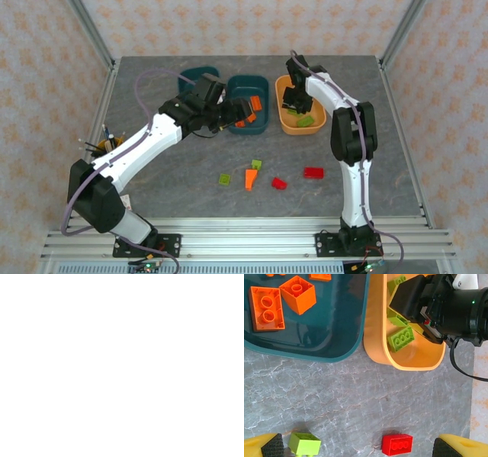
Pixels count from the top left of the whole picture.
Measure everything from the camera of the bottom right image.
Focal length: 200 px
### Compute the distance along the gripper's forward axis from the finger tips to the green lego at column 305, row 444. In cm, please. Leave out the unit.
12.0

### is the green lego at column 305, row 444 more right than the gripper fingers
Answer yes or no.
no

